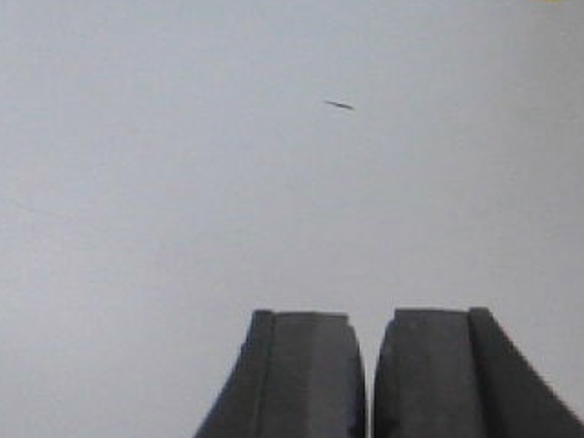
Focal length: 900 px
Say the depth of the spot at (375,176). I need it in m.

1.80

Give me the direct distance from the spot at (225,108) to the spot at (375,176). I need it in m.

0.39

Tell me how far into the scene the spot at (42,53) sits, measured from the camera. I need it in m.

2.16

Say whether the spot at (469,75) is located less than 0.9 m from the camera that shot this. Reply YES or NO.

NO

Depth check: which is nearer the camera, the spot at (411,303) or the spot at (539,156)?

spot at (411,303)

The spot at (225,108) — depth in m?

1.98

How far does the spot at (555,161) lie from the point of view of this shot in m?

1.84

